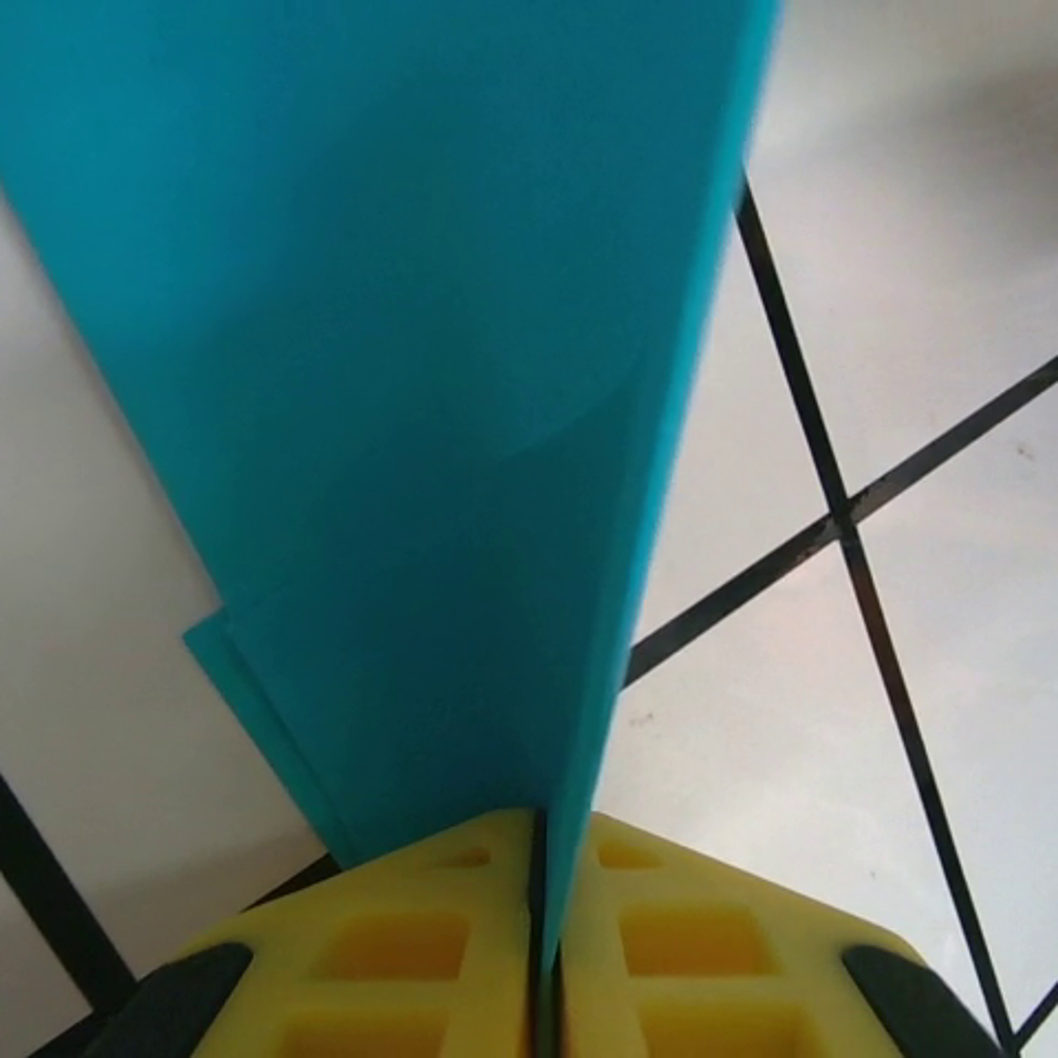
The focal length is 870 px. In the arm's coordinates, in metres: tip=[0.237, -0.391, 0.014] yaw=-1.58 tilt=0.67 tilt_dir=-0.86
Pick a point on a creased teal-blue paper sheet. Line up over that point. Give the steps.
Creased teal-blue paper sheet: at (378, 254)
Where the gripper would land: (525, 837)
Offset right in the picture ≈ -0.018 m
Offset up in the picture ≈ 0.061 m
Picture right, in the arm's axes = (cos(yaw), sin(yaw)) = (cos(-1.58), sin(-1.58)) = (-0.009, -1.000)
Picture up, in the arm's axes = (-sin(yaw), cos(yaw)) = (1.000, -0.009)
Move = offset right × picture right + offset up × picture up = -0.018 × (-0.009, -1.000) + 0.061 × (1.000, -0.009) = (0.061, 0.017) m
New position = tip + move = (0.237, -0.391) + (0.061, 0.017) = (0.298, -0.374) m
Length of the move = √(0.061² + 0.017²) = 0.063 m
Lined up already (within 0.02 m)? 0.063 ≥ 0.02, so no
